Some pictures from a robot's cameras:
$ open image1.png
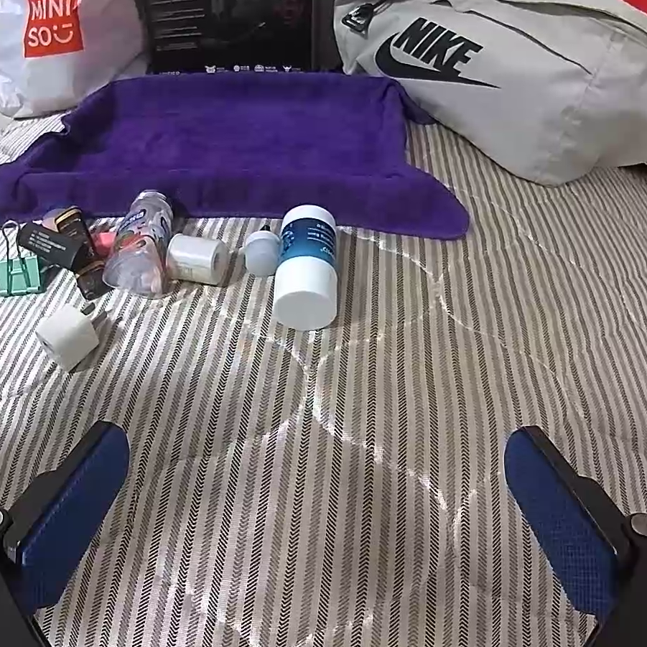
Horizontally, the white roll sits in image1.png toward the left.
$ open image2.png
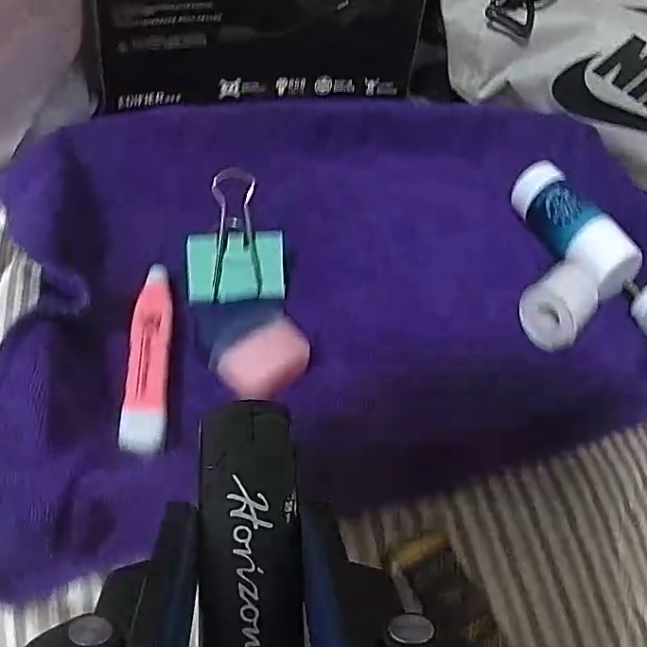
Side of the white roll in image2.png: right.
